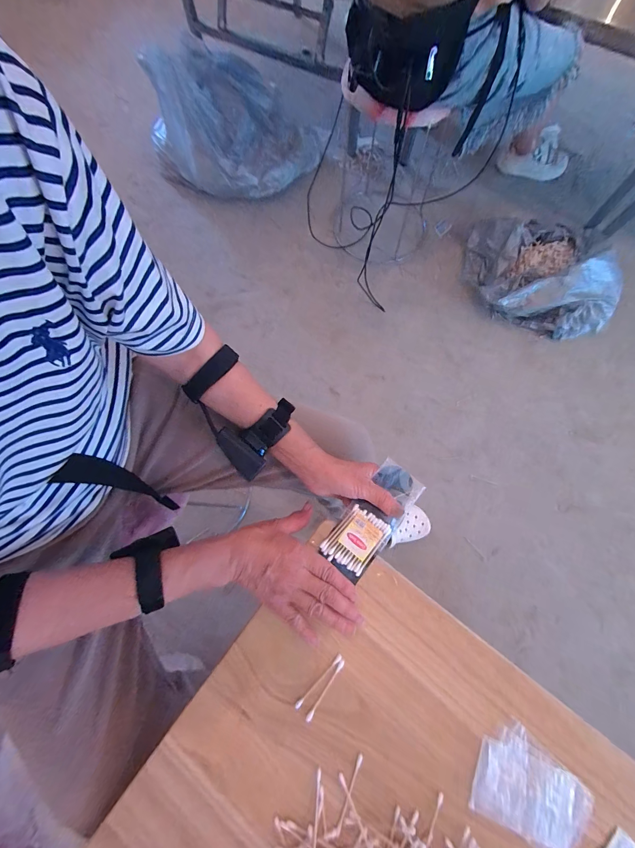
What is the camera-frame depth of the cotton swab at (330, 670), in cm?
35.1
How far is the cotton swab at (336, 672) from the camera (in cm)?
34.8
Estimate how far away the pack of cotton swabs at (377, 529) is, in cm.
39.0
